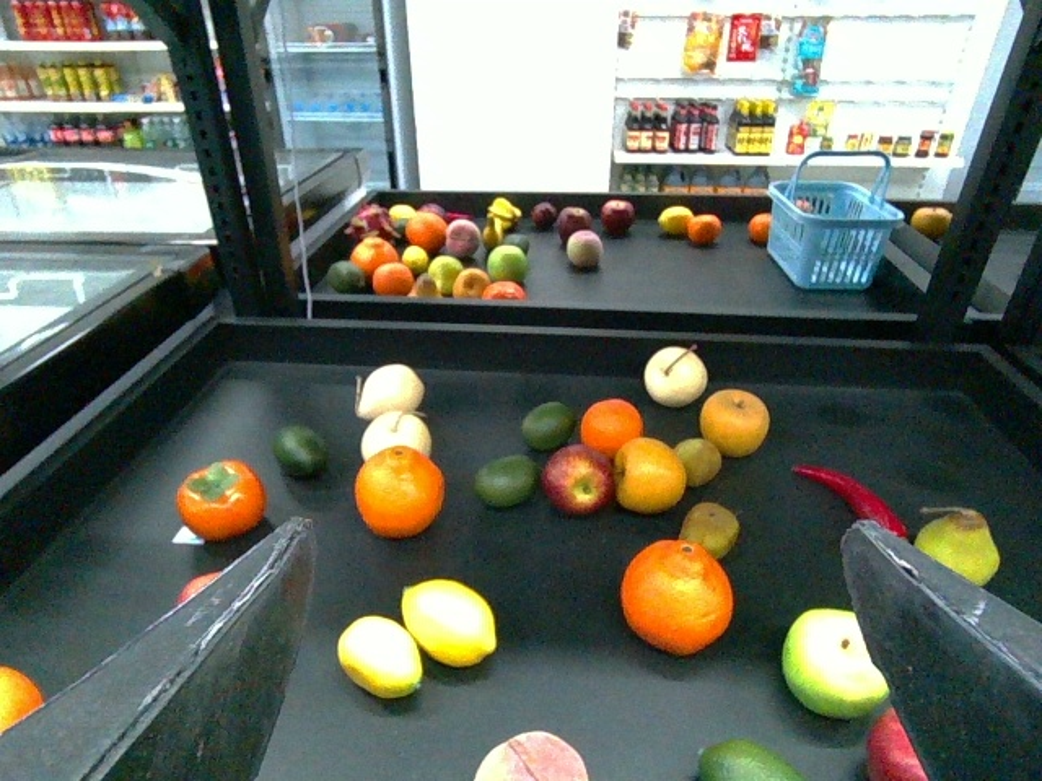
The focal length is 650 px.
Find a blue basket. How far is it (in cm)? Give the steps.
Position in the image: (832, 233)
Endpoints: (772, 220), (902, 220)
Size in pixels = 902 - 772 = 130 px
Real size ≈ 27.7 cm
Depth = focal length * real size / size in pixels = 650 * 27.7 / 130 = 138.5 cm
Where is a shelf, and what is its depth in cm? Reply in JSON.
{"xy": [547, 562], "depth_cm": 68.3}
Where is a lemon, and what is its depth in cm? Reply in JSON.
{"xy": [451, 620], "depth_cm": 56.5}
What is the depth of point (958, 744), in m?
0.078
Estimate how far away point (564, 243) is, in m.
1.679
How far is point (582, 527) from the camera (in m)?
0.725
